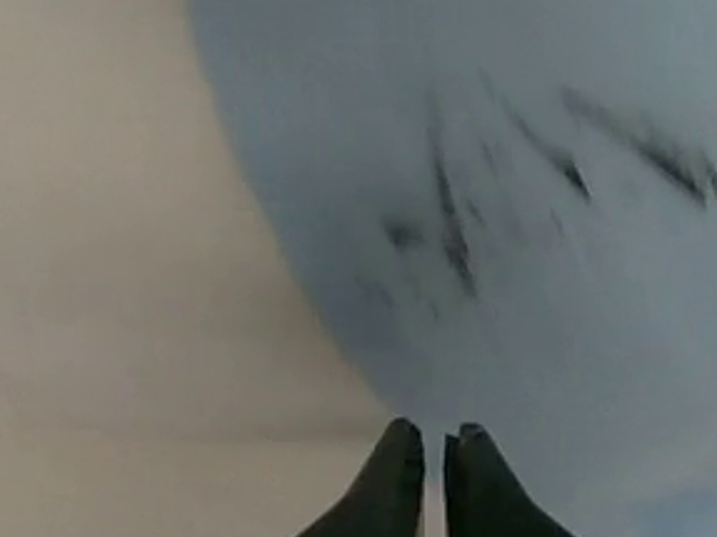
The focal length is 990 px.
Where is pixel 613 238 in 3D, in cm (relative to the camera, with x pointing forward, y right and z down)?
(20.4, 5.4, -0.6)

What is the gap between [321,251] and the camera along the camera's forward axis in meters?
0.214

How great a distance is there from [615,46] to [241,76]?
0.251 ft

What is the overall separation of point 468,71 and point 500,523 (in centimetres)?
11.8

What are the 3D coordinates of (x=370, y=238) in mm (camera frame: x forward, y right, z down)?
(210, 3, -6)

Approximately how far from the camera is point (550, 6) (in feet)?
0.622

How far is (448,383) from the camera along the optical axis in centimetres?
21.4

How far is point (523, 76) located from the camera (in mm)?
195

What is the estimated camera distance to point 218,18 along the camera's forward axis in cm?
20.3

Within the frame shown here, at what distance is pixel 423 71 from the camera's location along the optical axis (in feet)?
0.650

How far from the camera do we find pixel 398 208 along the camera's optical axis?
0.679ft

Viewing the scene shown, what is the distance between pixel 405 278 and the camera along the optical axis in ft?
0.692

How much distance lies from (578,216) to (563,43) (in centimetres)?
3.6

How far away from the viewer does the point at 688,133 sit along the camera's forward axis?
19.5cm

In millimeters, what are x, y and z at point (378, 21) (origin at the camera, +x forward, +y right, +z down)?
(196, 4, -49)

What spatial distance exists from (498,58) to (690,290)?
0.065 m

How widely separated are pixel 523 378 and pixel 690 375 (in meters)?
0.037

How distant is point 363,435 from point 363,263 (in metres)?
0.039
